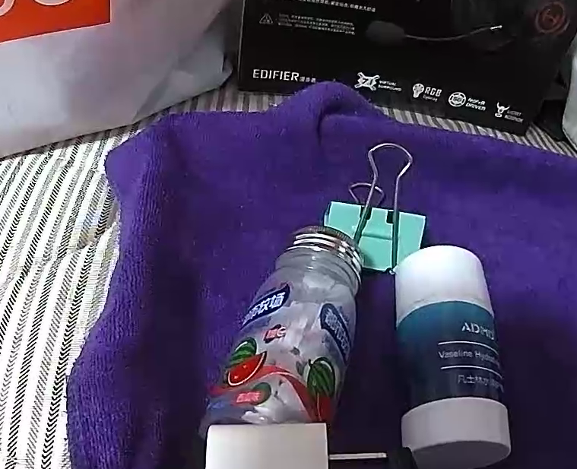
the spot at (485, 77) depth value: 28cm
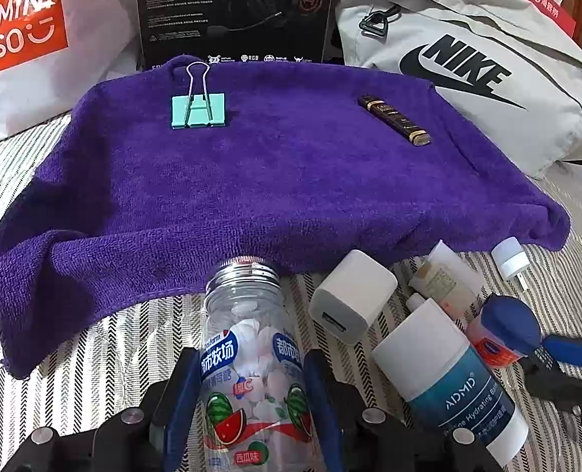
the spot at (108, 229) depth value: 15cm
